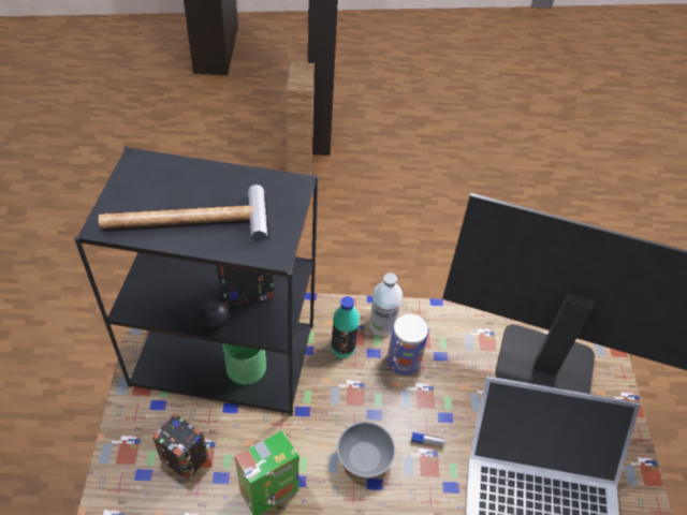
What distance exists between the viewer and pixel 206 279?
1.48 m

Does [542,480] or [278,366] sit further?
[278,366]

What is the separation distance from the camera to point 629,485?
1510mm

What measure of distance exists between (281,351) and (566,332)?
621mm

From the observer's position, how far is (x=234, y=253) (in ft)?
3.96

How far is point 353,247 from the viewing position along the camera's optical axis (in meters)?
2.82

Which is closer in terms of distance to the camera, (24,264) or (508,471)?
(508,471)

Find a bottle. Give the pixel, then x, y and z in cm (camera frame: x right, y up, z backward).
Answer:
(385, 306), at (9.7, -11.2, -162.4)

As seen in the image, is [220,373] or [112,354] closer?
[220,373]

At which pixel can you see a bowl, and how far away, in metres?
(366, 450), 1.526 metres

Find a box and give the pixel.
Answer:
[268,472]

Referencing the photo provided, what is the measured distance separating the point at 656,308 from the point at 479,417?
1.386ft

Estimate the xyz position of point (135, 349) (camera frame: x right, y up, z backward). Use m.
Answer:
(-0.487, -0.215, -1.660)

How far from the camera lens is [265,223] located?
1.23 meters

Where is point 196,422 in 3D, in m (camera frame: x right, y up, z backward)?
(-0.321, -0.361, -1.551)

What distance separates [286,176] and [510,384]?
2.059 feet

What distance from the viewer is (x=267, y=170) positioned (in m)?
1.34

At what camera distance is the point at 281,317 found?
4.678 ft

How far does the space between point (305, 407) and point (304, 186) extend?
0.54m

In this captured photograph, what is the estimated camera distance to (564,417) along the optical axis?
57.81 inches

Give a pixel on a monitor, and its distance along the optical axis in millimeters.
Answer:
(568, 292), 1479 millimeters
